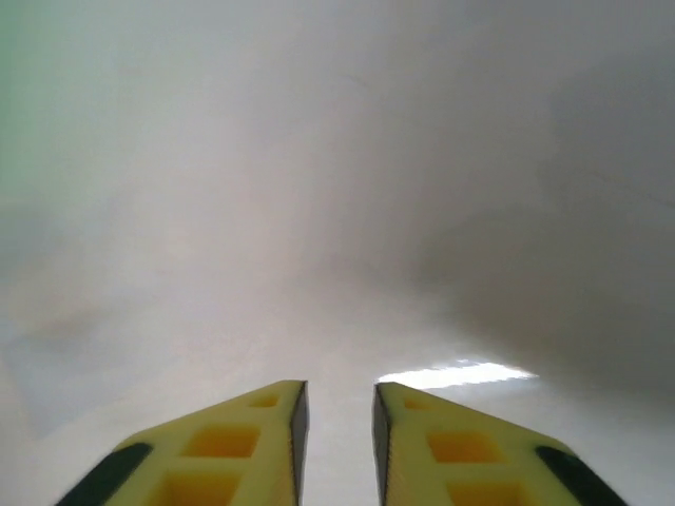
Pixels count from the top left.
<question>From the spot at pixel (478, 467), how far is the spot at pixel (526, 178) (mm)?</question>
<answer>It's about 59 mm.</answer>
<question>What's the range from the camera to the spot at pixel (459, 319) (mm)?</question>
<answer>It's 105 mm away.</answer>
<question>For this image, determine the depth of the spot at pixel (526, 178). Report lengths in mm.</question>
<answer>Estimated at 89 mm.</answer>
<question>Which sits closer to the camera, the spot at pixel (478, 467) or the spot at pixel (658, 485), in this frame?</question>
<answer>That would be the spot at pixel (478, 467).</answer>
